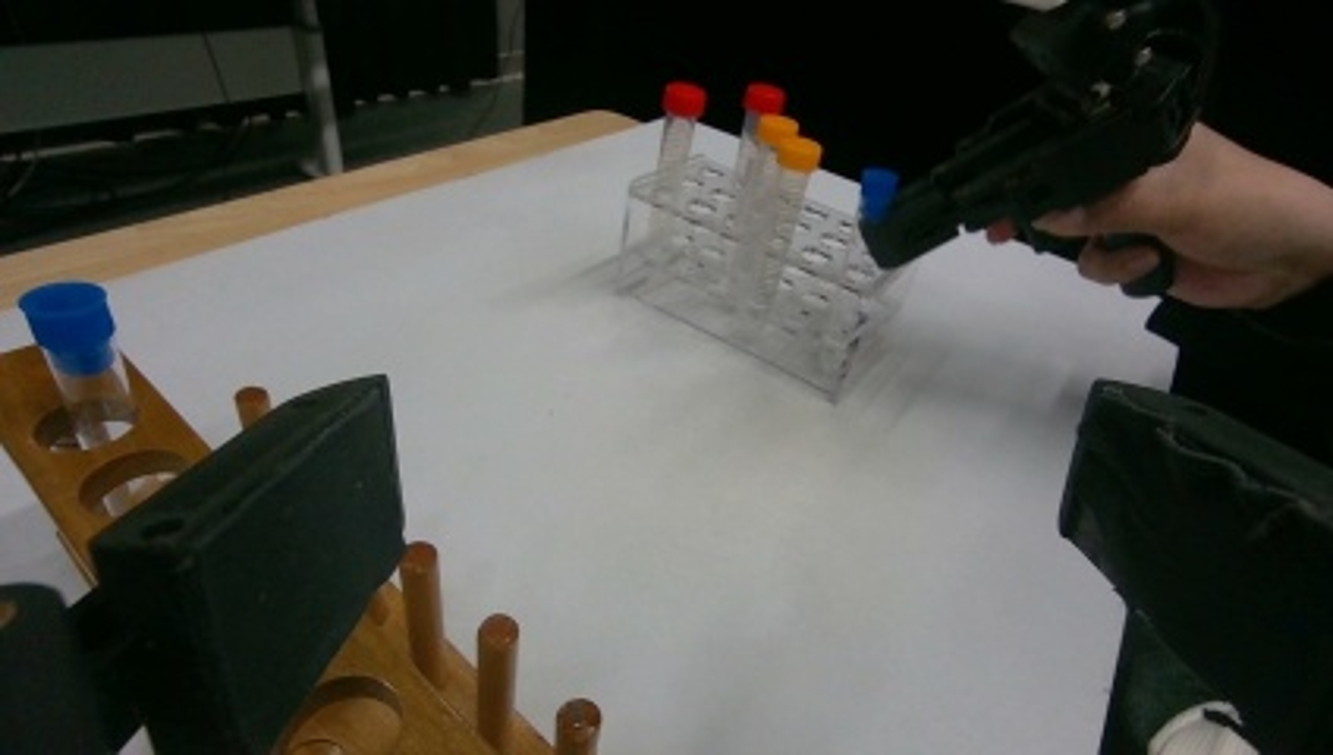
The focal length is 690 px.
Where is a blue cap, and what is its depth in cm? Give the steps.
Position in the image: (67, 309)
Edges: (58, 285), (84, 372)
Apparent size = sqrt((84 - 58)**2 + (372 - 285)**2) = 91 px
Actual size ~ 2.2 cm
Depth = focal length * actual size / apparent size = 690 * 2.2 / 91 = 16.7 cm
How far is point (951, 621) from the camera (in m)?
0.272
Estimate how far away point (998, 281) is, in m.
0.517
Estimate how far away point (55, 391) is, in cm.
18.8
